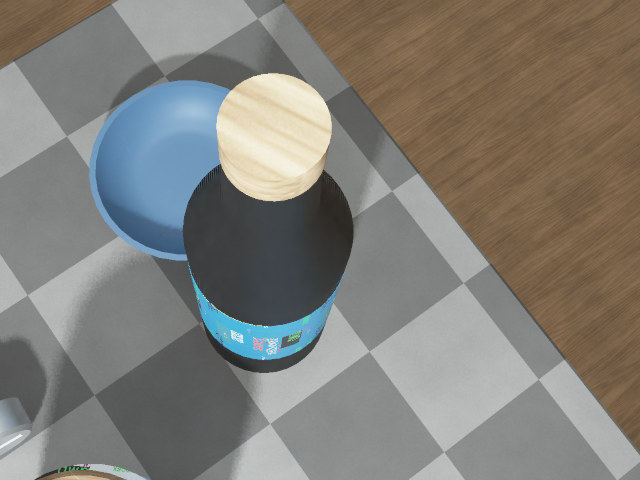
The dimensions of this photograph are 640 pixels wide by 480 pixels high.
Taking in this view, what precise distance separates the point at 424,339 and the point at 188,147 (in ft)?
0.498

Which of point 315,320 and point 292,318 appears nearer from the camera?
point 292,318

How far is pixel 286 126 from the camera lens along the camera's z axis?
255 mm

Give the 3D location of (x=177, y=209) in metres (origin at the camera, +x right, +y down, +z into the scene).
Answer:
(-0.070, -0.015, 0.484)

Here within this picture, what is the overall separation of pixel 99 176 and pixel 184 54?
0.085m

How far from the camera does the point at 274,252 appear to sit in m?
0.307

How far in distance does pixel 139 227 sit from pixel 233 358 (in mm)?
81

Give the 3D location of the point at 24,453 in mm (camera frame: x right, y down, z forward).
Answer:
(-136, 98, 450)

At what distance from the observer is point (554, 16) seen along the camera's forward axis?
4.904ft

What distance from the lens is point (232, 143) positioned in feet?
0.830

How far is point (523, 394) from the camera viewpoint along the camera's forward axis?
473 millimetres

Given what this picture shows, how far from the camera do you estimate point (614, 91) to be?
4.810 feet

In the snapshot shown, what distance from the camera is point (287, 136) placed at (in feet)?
0.835

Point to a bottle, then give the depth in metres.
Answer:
(268, 226), 0.289 metres

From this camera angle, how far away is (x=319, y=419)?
46.4cm

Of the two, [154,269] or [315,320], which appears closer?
[315,320]

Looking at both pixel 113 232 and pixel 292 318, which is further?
pixel 113 232

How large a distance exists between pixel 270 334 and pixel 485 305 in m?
0.150
